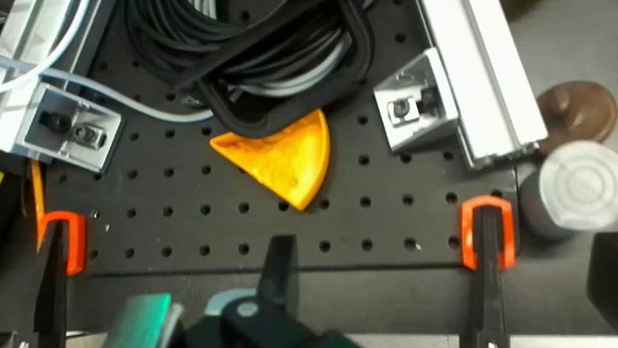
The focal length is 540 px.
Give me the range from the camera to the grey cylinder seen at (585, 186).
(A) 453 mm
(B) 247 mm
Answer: (B) 247 mm
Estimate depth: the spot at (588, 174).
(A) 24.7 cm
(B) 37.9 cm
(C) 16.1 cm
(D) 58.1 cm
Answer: (A) 24.7 cm
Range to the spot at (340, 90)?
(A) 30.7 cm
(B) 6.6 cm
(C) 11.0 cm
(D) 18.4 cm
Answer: (A) 30.7 cm
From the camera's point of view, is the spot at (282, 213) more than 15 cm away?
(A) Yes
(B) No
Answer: (A) Yes
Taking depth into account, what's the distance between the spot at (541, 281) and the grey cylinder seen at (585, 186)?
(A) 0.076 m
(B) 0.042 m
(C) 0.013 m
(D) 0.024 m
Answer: (A) 0.076 m
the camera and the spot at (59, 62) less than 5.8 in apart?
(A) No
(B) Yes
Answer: (A) No
